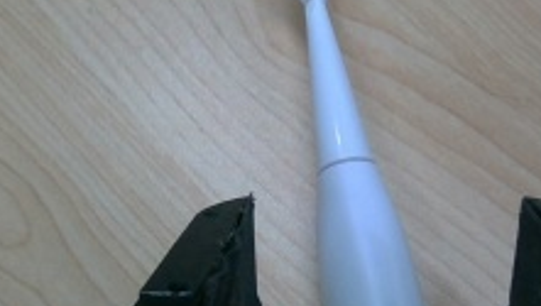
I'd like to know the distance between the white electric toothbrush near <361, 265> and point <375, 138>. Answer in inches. 1.9 in
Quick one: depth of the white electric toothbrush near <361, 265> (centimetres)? 12.3 cm
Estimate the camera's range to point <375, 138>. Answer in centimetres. 15.9 cm
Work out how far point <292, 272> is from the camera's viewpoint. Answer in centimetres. 14.4 cm
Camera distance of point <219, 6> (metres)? 0.185 m
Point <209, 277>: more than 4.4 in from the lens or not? No
